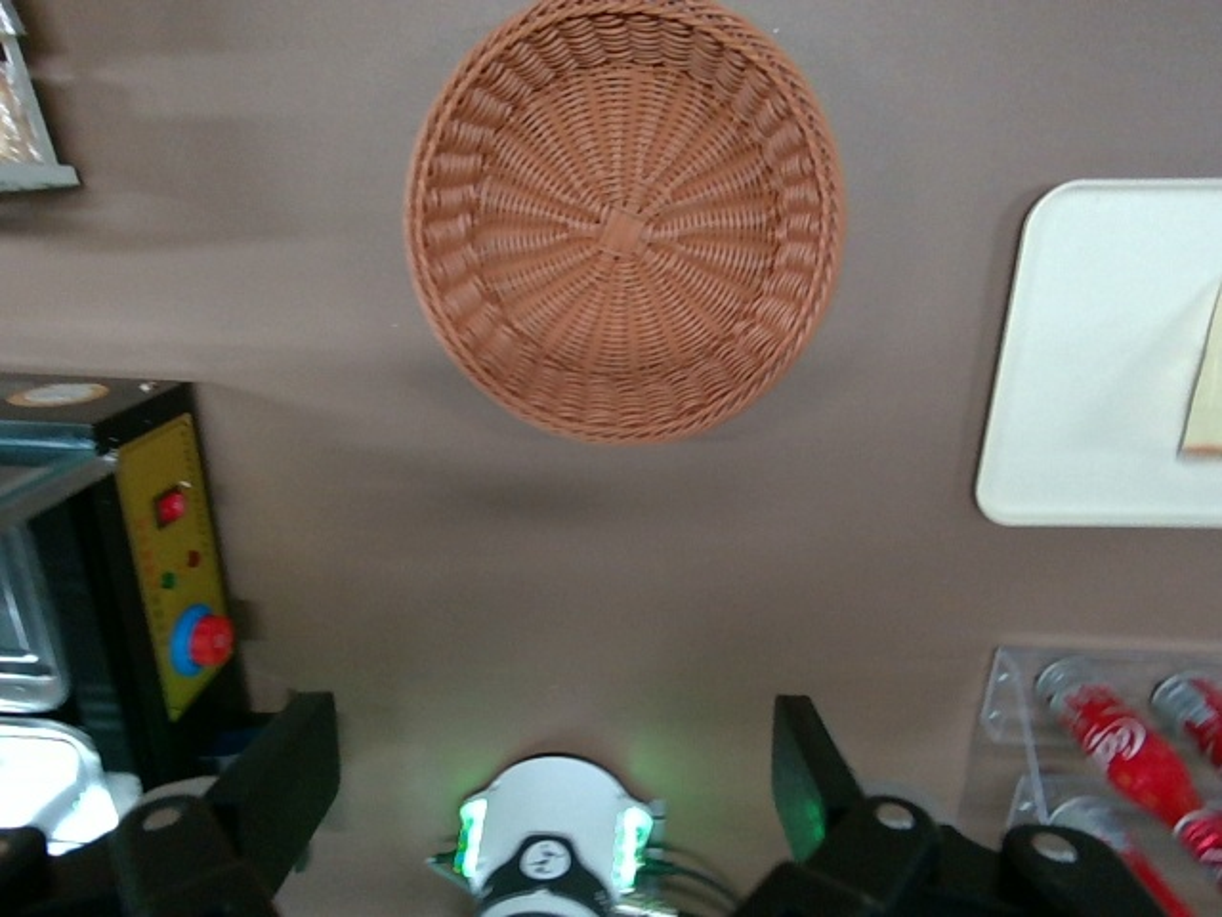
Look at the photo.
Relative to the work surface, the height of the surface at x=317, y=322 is 0.0 cm.
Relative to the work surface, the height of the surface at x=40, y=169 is 2.7 cm.
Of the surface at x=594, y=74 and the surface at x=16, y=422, the surface at x=16, y=422 is higher.
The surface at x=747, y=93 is 3.2 cm above the work surface.
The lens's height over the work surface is 57.0 cm.
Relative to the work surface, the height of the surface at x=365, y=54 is 0.0 cm.
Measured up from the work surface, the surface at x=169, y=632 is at 9.4 cm.
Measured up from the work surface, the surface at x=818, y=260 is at 5.4 cm.
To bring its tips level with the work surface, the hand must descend 43.7 cm.
